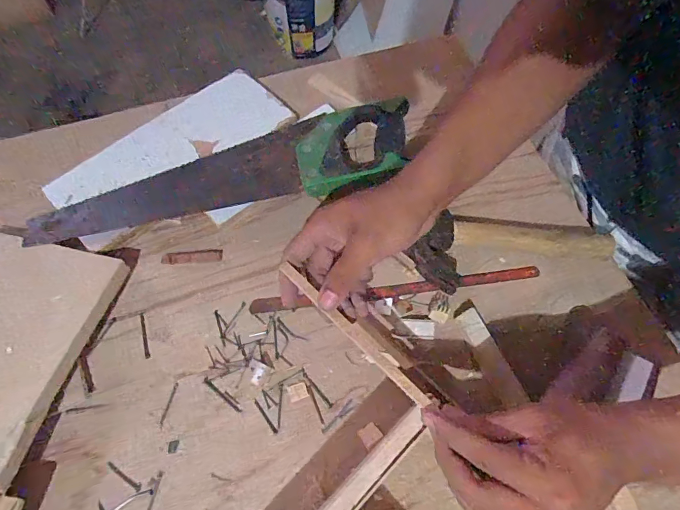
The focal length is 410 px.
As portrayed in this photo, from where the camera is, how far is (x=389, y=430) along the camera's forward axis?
1.199ft

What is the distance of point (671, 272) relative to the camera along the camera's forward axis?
448 mm

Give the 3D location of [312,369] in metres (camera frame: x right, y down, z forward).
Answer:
(-0.027, 0.113, 0.399)

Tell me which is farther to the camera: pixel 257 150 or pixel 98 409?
pixel 257 150

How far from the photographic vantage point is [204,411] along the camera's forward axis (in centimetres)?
38.3

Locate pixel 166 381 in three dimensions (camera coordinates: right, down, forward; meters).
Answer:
(-0.169, 0.123, 0.394)

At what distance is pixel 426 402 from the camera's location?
315 mm

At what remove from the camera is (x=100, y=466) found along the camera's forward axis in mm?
363

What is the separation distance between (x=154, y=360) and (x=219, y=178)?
0.680 feet

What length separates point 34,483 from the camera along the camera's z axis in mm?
356

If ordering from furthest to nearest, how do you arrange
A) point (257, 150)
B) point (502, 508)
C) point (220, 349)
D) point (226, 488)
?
point (257, 150) → point (220, 349) → point (226, 488) → point (502, 508)

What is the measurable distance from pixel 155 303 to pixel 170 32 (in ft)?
1.081

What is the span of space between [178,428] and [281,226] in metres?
0.229

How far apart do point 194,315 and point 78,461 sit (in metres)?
0.159

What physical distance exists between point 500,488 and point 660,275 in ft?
1.121

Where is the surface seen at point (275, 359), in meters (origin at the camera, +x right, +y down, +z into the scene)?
(-0.064, 0.103, 0.402)

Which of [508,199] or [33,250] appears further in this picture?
[508,199]

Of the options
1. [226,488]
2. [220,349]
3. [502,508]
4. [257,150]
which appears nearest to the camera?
[502,508]

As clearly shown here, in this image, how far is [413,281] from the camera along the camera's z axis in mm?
440

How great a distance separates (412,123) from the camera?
1.786ft

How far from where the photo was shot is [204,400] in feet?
1.269

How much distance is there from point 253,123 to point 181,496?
0.401 meters

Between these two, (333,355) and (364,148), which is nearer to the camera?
(333,355)
